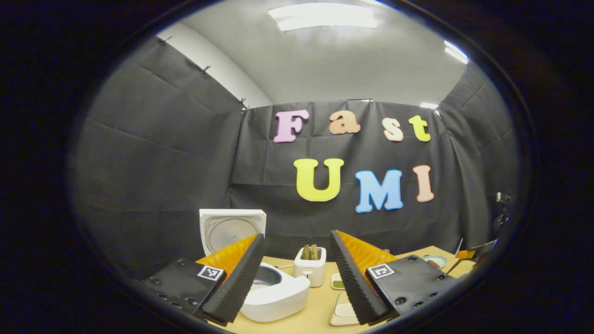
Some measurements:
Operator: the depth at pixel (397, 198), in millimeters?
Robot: 785 millimeters.
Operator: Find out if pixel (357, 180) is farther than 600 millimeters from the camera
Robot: Yes.
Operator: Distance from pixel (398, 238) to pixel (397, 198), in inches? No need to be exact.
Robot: 12 inches.
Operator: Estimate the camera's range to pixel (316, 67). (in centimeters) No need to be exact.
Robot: 197 centimeters.
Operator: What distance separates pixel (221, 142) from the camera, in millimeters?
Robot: 1060 millimeters.
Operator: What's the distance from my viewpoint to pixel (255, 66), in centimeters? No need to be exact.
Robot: 202 centimeters.
